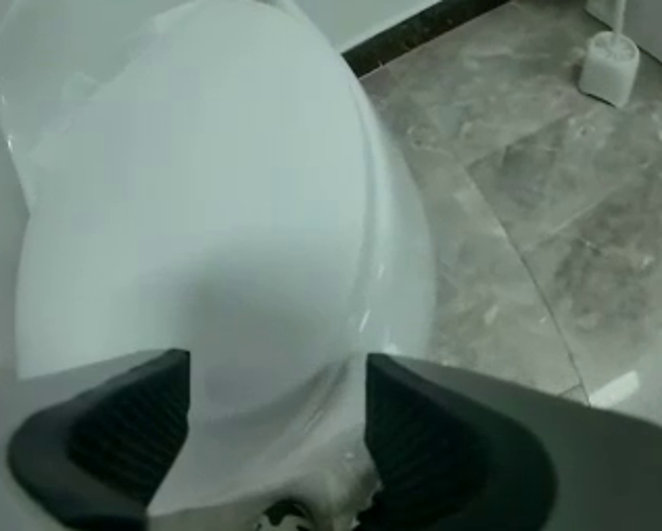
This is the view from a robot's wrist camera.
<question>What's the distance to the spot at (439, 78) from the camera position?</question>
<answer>Approximately 65.4 centimeters.</answer>
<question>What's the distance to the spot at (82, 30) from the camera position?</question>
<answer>Approximately 25.3 centimeters.</answer>
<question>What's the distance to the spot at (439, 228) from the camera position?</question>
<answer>Approximately 54.9 centimeters.</answer>
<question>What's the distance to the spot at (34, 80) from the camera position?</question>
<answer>Approximately 26.0 centimeters.</answer>
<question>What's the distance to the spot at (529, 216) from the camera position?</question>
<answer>Approximately 49.3 centimeters.</answer>
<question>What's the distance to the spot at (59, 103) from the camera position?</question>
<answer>Approximately 29.6 centimeters.</answer>
